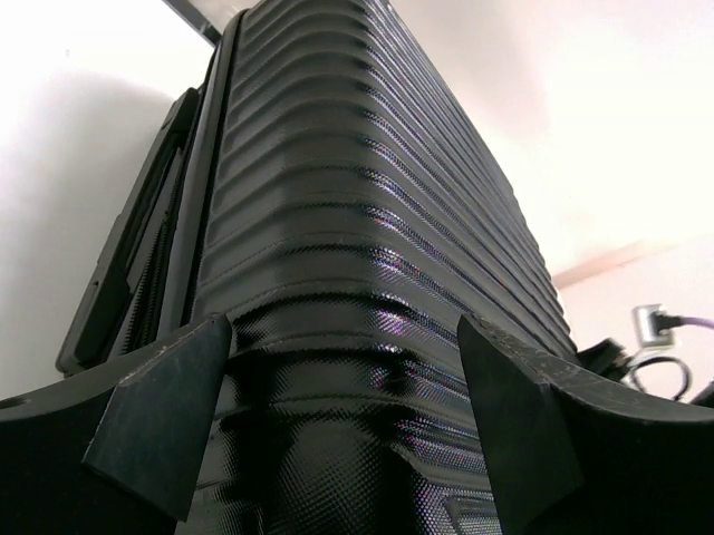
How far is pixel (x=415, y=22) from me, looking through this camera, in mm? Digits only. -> 498
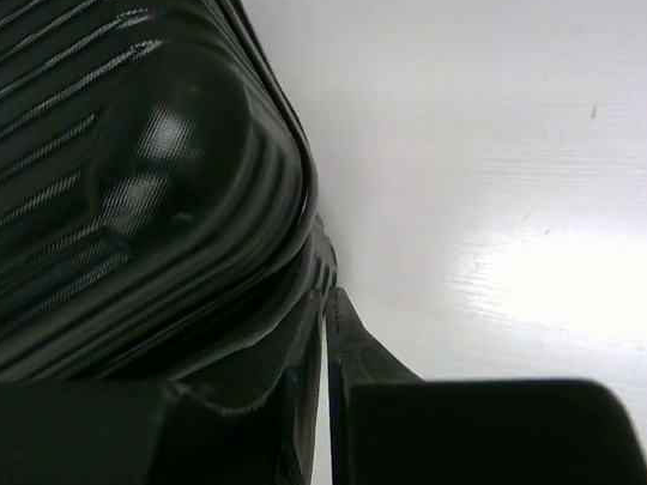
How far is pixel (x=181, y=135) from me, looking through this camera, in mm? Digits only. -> 173
